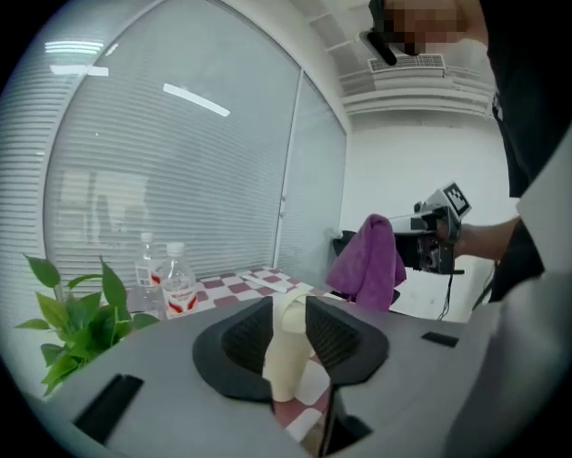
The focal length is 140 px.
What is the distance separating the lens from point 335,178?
1.458 meters

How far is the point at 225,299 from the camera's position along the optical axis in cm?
43.2

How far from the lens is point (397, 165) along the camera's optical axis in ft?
4.425

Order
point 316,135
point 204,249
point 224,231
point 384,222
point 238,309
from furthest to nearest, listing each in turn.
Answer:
point 316,135 → point 224,231 → point 204,249 → point 384,222 → point 238,309

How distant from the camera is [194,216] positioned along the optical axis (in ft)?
1.676

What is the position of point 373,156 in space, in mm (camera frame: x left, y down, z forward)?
(-1157, -973, 1511)

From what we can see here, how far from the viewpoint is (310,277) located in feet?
4.279

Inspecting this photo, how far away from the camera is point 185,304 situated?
199 millimetres

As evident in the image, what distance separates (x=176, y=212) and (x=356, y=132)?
2.328 m

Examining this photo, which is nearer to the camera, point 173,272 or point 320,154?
point 173,272

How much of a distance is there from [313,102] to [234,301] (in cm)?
159.7

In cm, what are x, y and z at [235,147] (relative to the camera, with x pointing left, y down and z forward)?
(24.6, -39.9, 59.3)

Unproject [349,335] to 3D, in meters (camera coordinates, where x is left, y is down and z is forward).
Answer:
(-0.032, 0.055, 0.056)

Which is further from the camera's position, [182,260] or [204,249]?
[204,249]

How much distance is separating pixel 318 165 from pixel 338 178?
50.4 cm

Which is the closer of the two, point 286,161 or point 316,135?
point 286,161

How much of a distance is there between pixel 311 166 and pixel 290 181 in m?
0.321

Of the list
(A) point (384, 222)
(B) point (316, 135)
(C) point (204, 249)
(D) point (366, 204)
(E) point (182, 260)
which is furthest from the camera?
(D) point (366, 204)

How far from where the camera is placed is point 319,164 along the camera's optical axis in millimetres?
1170

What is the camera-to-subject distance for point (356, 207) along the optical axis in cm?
162.1

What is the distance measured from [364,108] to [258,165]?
1969mm

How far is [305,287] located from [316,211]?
30.74 inches

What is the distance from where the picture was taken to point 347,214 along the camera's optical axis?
1.673 meters
